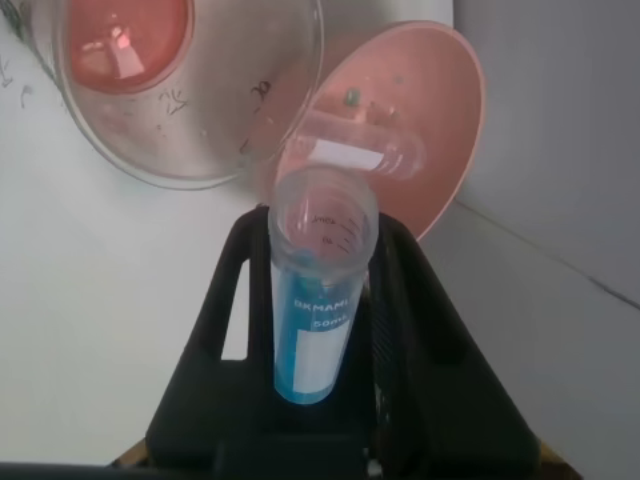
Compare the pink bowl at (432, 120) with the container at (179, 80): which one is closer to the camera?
The container.
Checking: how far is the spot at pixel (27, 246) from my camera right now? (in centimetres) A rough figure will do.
About 22 centimetres.
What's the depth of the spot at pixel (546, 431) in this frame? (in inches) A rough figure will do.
About 20 inches.
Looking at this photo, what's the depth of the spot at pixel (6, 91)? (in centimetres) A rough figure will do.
About 18 centimetres.
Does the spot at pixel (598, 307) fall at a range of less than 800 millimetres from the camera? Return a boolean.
True
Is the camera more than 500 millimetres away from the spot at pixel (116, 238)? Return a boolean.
False
